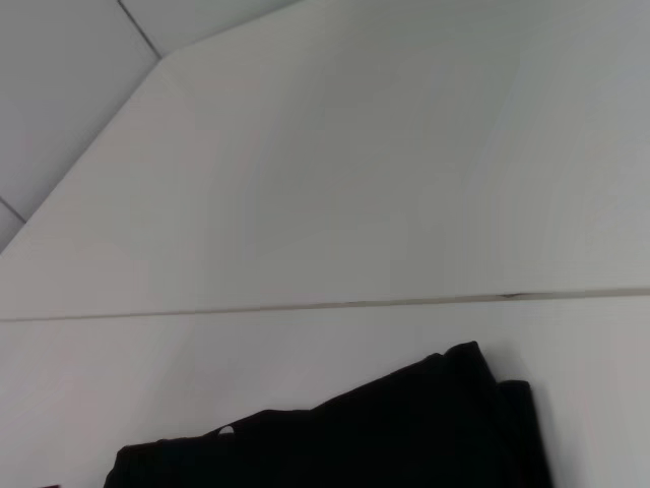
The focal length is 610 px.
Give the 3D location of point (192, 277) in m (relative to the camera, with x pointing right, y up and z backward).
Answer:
(-0.124, -0.028, -0.553)

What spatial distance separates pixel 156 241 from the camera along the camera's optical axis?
63.1 centimetres

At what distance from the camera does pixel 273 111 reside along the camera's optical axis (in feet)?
2.336

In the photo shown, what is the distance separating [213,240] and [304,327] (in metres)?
0.181

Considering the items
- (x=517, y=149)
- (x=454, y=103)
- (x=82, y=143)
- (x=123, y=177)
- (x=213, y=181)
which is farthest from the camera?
(x=82, y=143)

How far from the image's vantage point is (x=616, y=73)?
0.467 meters

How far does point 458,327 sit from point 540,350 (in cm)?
5.2

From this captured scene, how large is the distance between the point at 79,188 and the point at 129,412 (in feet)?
1.529

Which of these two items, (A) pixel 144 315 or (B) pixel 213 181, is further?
(B) pixel 213 181

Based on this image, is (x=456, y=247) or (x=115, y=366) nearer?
(x=456, y=247)

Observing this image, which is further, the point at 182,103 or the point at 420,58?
the point at 182,103

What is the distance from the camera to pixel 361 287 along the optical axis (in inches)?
17.20

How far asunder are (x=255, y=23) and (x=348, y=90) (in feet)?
1.228

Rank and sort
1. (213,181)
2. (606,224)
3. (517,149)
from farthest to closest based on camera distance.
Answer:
(213,181) > (517,149) > (606,224)

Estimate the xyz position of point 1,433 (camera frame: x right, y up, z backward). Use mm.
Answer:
(-278, -159, -523)

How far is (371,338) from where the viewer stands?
1.310 ft

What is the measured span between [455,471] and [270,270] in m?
0.244

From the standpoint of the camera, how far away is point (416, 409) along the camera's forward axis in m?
0.340

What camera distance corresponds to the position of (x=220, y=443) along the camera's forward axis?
0.380m

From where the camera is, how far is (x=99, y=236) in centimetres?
70.4

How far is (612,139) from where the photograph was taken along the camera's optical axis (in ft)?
1.377

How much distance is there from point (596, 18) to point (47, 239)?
65.5cm

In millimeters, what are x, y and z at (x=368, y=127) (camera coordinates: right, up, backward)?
(35, 112, -586)
